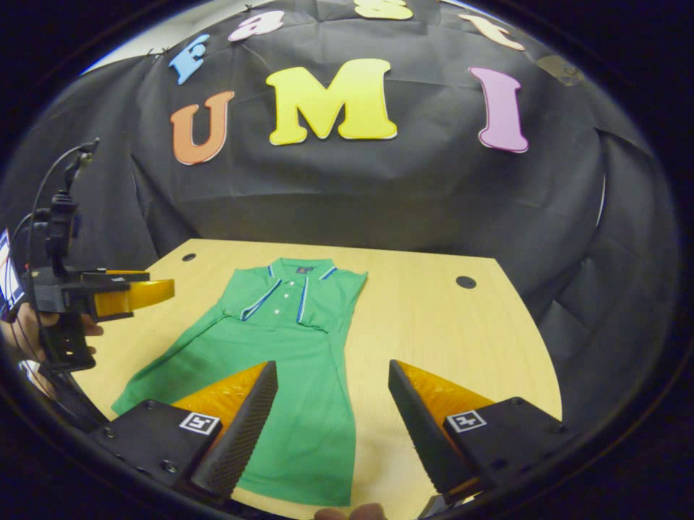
The estimated depth of pixel (250, 133) from the camera is fifty-five centimetres.
Measured from the camera, pixel (457, 255) is sixty-five centimetres away.
Looking through the camera, pixel (266, 276) is about fifty-five centimetres away.
Seen from the camera, pixel (395, 263) lies at a depth of sixty-two centimetres.
Looking through the camera, pixel (327, 292) is about forty-nine centimetres away.
The z-distance from the camera to pixel (369, 142) is fifty-two centimetres.
distance from pixel (266, 276) to pixel (457, 255) is roughly fifty-five centimetres
The estimated depth of pixel (263, 208) from the camera is sixty-eight centimetres.
